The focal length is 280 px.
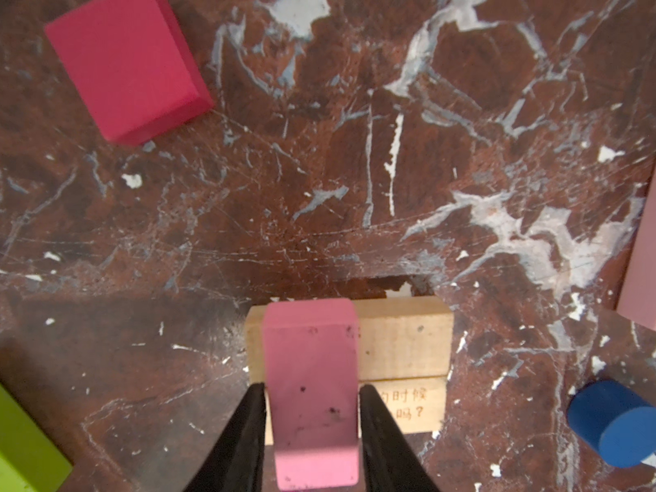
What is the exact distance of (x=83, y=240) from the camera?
97 mm

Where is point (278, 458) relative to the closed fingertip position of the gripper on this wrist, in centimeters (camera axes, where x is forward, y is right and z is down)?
(-0.3, -1.2, 1.5)

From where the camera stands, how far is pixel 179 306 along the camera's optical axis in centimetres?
10.7

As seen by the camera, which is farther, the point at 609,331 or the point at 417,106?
the point at 609,331

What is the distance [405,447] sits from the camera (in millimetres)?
68

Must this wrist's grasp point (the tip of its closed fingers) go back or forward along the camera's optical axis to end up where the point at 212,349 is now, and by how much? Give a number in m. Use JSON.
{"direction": "forward", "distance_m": 0.018}

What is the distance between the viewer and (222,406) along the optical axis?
0.120m

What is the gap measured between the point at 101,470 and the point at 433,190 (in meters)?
0.186

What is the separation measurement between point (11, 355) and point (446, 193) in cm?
18.2

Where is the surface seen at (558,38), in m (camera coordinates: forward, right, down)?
(0.095, 0.076, -0.064)

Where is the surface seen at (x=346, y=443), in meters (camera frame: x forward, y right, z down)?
(0.092, 0.006, 0.061)

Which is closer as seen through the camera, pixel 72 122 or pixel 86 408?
pixel 72 122

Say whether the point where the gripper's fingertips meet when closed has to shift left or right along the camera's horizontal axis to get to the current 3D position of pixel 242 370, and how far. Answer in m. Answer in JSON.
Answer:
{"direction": "left", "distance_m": 0.032}

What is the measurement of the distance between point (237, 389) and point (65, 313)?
0.240 ft

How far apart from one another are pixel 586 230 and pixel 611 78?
1.98 inches

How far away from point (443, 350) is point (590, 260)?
72 millimetres

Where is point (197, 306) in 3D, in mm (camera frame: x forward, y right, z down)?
(107, -52, 22)

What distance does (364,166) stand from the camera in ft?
0.327

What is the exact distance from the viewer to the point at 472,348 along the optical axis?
0.123 meters

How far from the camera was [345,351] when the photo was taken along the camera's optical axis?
83mm

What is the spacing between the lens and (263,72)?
89mm

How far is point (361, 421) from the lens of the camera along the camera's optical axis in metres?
0.089

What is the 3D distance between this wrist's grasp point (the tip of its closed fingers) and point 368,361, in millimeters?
24

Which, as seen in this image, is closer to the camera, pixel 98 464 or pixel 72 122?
pixel 72 122

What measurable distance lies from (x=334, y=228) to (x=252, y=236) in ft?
0.102
